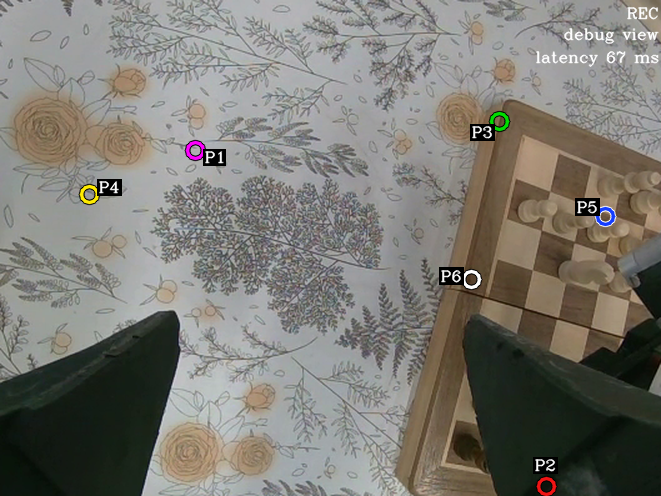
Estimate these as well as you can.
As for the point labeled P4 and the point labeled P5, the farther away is the point labeled P5.
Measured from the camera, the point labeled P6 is 13 inches away.
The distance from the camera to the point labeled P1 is 12 inches.
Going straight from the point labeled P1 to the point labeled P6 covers 8 inches.
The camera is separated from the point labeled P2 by 4 inches.
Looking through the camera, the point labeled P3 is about 14 inches away.
